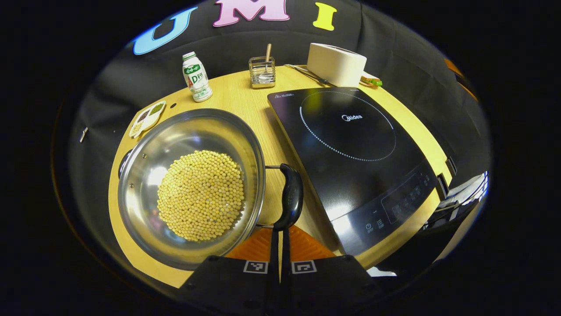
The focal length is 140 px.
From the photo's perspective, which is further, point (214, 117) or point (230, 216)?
point (214, 117)

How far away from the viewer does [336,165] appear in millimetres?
183

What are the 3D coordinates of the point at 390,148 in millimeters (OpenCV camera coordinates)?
(199, -25, 194)

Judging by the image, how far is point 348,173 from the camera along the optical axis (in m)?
0.176

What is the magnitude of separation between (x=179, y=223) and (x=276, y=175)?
194mm

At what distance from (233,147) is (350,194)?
0.196 meters

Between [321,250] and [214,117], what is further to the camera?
[214,117]

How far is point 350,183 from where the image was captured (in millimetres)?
169

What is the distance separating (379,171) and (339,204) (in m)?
0.090

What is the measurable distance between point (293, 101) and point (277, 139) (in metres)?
0.095

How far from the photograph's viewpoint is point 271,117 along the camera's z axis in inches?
12.10

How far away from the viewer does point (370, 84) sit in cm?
40.2

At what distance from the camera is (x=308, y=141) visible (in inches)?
8.05

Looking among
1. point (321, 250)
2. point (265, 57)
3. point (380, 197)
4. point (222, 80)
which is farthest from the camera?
point (222, 80)

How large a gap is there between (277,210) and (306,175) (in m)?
0.074

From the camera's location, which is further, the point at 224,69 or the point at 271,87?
the point at 224,69

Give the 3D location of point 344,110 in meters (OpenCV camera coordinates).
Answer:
(0.128, -0.113, 0.243)

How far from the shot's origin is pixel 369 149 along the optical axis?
0.195 metres

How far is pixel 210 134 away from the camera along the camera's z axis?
9.16 inches

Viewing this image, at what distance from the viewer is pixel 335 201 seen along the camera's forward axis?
15.8 cm

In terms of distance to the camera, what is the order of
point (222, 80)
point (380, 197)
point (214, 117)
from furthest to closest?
point (222, 80), point (214, 117), point (380, 197)

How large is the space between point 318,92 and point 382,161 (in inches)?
8.44

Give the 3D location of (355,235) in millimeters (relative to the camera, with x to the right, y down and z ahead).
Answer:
(94, 107, 134)
